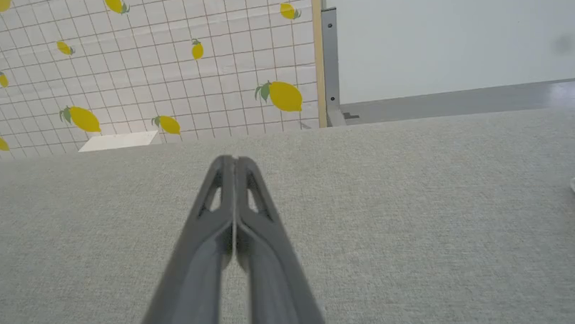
[INFO] pixel <403, 277> camera depth: 22.8 centimeters
[INFO] which nearer pixel <37, 35> or pixel <527, 319>: pixel <527, 319>
[INFO] camera proximity pixel <349, 35> vs pixel <210, 43>: pixel <210, 43>
[INFO] pixel <179, 106> distance to camera: 92.8 centimeters
[INFO] camera depth of pixel <194, 57>: 85.3 centimeters
[INFO] real distance pixel <179, 106> to pixel <403, 277>: 81.9 centimeters
